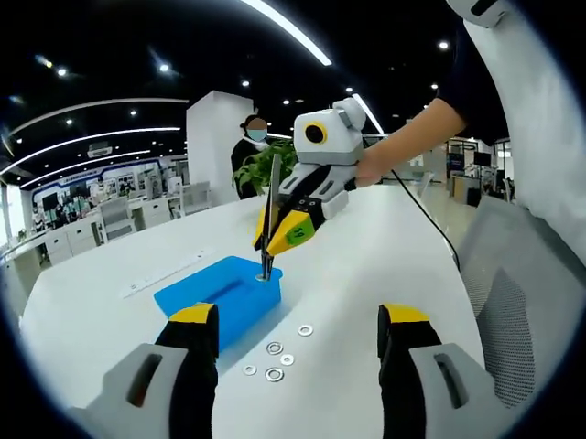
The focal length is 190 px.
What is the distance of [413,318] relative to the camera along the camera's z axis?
3.21 inches

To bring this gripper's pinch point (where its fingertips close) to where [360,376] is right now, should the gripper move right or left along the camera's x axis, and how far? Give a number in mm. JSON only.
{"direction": "right", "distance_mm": 61}

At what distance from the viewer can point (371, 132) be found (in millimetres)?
5213

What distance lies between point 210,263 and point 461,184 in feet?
20.206

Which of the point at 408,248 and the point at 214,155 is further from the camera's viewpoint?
the point at 214,155

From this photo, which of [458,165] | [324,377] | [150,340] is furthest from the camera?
[458,165]

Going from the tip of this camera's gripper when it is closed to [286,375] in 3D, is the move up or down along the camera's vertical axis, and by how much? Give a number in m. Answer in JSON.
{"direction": "down", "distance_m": 0.102}

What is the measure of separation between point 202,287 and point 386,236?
470 millimetres

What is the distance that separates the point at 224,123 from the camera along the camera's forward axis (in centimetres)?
291.8

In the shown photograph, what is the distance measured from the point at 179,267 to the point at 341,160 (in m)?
0.422

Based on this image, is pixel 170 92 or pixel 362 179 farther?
pixel 170 92

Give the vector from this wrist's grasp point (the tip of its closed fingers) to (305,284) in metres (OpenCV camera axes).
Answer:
(0.011, 0.053, 0.210)

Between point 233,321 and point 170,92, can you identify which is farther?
point 170,92

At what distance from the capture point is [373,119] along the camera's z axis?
4710mm

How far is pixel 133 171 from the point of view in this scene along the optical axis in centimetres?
410.8

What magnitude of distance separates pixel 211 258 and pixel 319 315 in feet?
1.042

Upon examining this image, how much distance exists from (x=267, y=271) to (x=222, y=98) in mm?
3664

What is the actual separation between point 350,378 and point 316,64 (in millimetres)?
3713

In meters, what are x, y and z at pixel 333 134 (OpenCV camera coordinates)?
(0.039, -0.092, 0.191)

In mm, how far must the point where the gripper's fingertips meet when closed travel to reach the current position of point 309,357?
113

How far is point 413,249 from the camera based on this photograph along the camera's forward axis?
407 millimetres

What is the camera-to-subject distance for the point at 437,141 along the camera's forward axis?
236mm

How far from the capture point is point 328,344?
0.635ft

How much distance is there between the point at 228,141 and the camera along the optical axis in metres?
3.036

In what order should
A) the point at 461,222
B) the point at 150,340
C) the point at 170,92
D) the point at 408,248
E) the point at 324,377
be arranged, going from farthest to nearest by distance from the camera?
the point at 461,222 > the point at 170,92 > the point at 408,248 > the point at 150,340 > the point at 324,377

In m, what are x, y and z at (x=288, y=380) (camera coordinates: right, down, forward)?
(-0.008, 0.163, 0.147)

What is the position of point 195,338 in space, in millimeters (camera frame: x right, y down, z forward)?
(-45, 52, 65)
